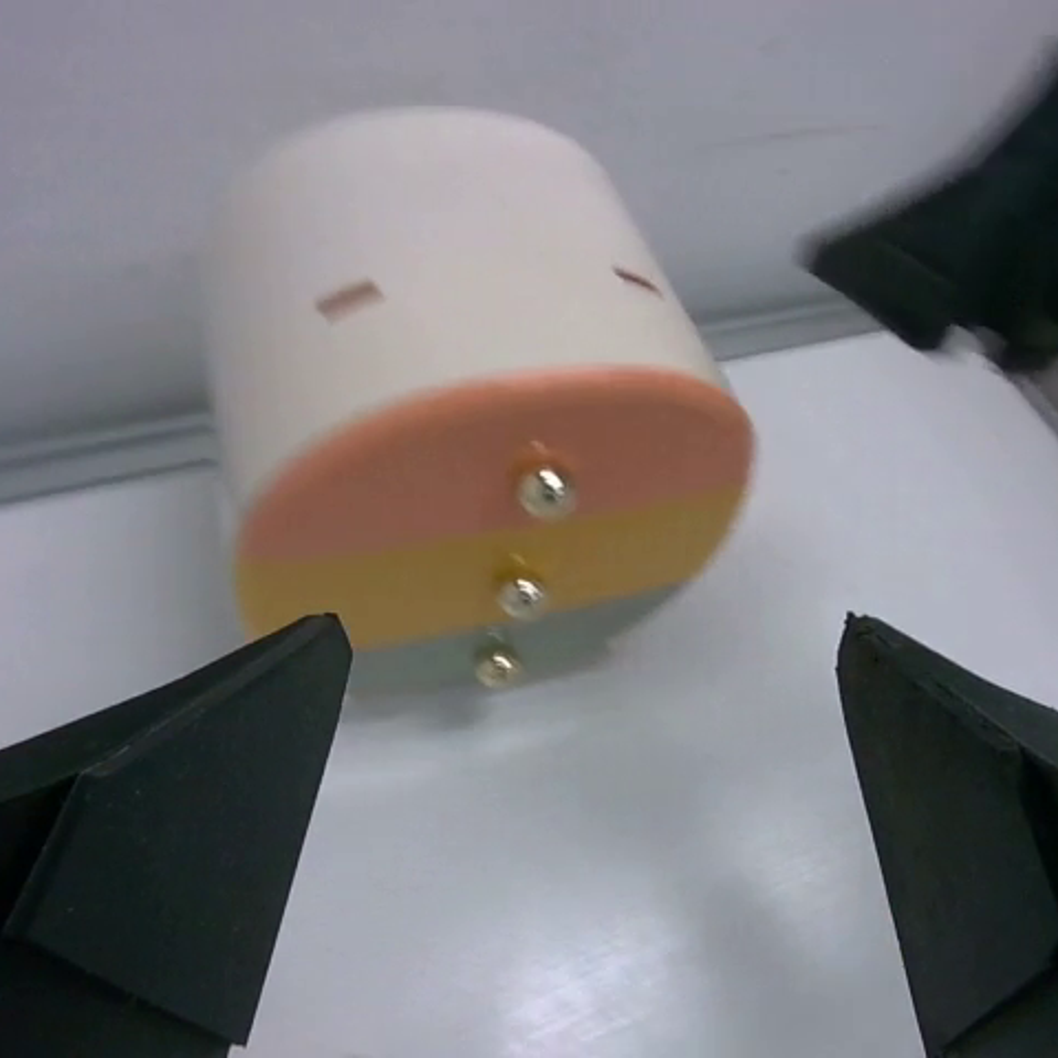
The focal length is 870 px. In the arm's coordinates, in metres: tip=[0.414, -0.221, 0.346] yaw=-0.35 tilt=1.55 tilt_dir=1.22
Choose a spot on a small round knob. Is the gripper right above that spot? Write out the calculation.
Small round knob: at (543, 490)
Going straight down, the gripper lands at: (450, 1010)
Offset right in the image ≈ 0.004 m
Offset up in the image ≈ 0.142 m
Image right, in the arm's axes = (cos(yaw), sin(yaw)) = (cos(-0.35), sin(-0.35)) = (0.939, -0.343)
Image up, in the arm's axes = (-sin(yaw), cos(yaw)) = (0.343, 0.939)
Move = offset right × image right + offset up × image up = 0.004 × (0.939, -0.343) + 0.142 × (0.343, 0.939) = (0.052, 0.132) m
New position = tip + move = (0.414, -0.221) + (0.052, 0.132) = (0.466, -0.089) m
Length of the move = √(0.052² + 0.132²) = 0.142 m
Lined up (within 0.02 m)? 0.142 ≥ 0.02, so no
